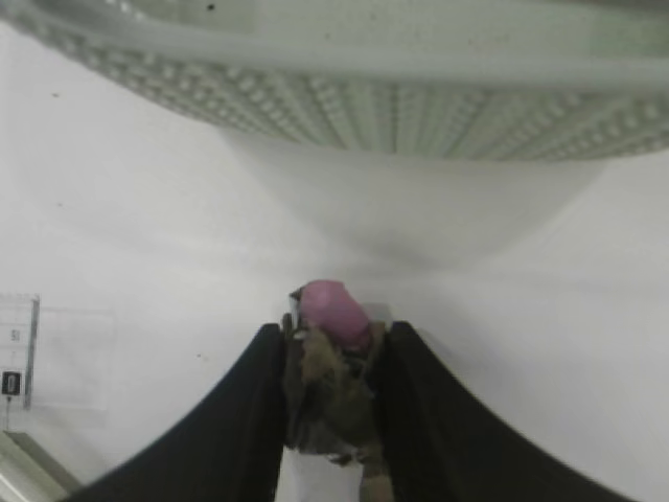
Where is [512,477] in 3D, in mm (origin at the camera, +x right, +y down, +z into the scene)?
(21, 30, 63)

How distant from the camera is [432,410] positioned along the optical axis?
0.08 meters

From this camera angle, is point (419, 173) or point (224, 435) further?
point (419, 173)

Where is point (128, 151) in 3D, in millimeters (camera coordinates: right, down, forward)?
(-56, -22, 139)

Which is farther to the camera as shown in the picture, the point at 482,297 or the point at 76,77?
the point at 76,77

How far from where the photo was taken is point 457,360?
12.3 centimetres

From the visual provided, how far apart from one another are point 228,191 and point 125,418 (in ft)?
0.21

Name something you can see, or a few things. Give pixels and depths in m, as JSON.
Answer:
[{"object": "basket wall", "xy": [345, 94], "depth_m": 0.068}]

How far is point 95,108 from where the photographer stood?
0.466 feet

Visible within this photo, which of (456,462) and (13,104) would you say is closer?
(456,462)

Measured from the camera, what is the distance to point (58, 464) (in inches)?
5.07

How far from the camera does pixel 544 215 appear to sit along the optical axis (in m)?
0.12

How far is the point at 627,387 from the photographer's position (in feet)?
0.39

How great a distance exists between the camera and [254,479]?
77mm

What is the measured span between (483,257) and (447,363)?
2.7cm

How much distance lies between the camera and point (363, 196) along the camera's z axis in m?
0.13

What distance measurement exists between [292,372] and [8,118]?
11.0 cm

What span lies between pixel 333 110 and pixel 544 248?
7.1 cm
